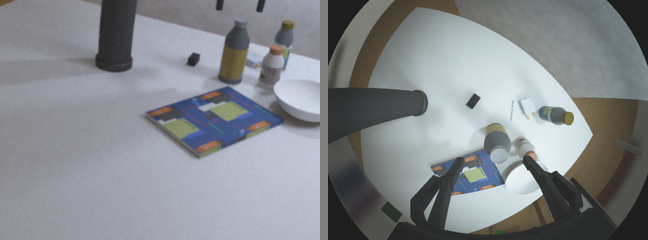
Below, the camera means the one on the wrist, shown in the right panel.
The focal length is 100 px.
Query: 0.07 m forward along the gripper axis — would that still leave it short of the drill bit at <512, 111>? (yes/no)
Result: Yes
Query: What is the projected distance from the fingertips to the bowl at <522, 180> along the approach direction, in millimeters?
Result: The bowl at <522, 180>: 168 mm.
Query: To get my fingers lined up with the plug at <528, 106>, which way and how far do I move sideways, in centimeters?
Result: 10.6 cm to the right, roughly.
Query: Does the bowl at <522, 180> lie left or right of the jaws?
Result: I'm going with right.
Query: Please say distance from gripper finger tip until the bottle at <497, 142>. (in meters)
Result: 0.046 m from the fingertips.
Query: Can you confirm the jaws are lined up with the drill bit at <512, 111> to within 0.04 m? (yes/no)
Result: No
